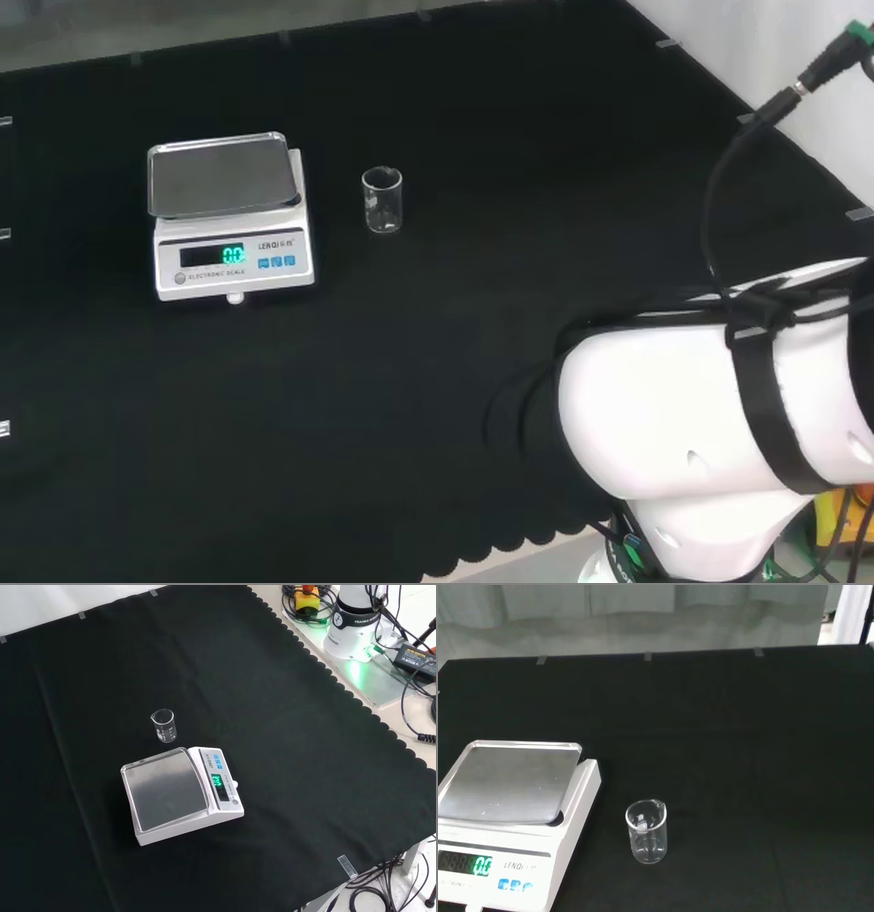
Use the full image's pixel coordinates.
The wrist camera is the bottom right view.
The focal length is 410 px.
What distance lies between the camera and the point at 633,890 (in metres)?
0.538

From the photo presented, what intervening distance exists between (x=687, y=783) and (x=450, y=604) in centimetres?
78.4

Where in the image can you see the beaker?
(645, 830)

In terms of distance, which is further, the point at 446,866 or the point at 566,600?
the point at 566,600

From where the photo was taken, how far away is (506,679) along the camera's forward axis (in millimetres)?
957

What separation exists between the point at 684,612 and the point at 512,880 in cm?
75.4

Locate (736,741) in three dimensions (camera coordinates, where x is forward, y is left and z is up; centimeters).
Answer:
(75.6, -14.2, 1.4)

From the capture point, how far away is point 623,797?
26.04 inches

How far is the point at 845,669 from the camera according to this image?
3.036ft

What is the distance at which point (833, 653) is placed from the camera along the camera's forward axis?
98.3 cm

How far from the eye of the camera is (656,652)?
42.88 inches

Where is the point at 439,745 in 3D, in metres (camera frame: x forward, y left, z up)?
(0.782, 0.406, 0.007)

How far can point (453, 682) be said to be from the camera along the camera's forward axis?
95.7 centimetres

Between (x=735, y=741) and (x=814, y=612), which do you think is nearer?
(x=735, y=741)

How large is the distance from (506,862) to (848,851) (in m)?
0.452

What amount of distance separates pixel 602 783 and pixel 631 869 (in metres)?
0.174

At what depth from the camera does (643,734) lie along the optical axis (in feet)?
2.569

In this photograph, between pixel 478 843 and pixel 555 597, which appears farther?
pixel 555 597
